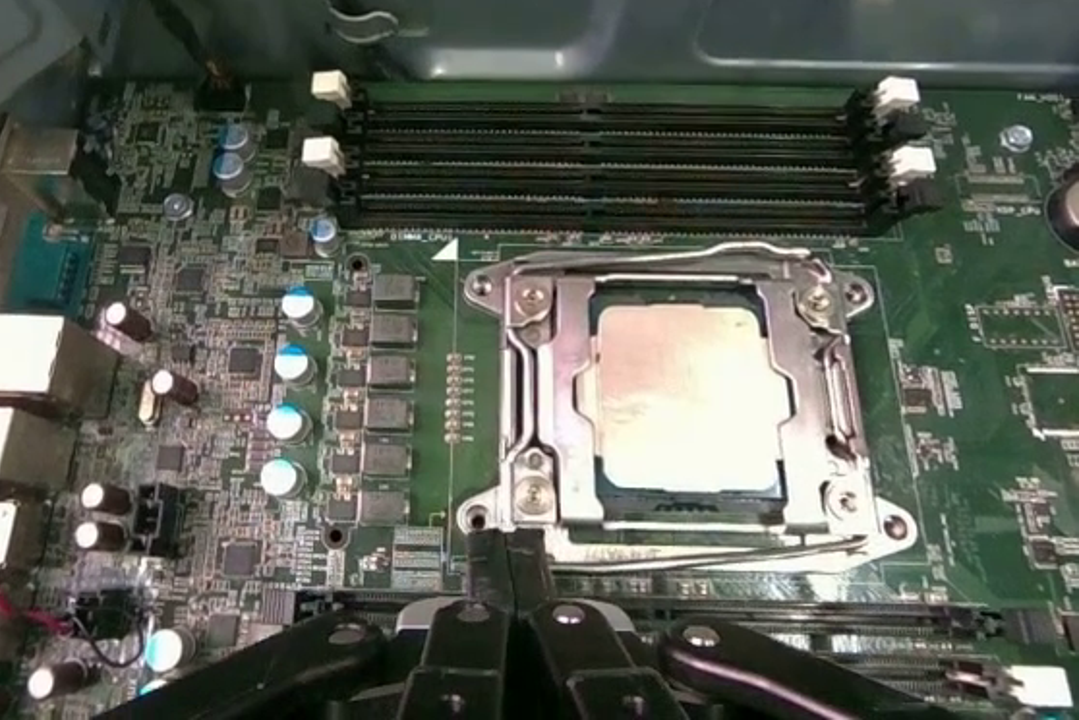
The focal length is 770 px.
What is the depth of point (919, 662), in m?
0.159
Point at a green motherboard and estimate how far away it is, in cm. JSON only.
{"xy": [965, 347], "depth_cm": 18.9}
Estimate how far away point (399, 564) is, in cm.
17.2
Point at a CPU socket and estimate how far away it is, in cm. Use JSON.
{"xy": [681, 430], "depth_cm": 17.4}
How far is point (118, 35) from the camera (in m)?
0.187
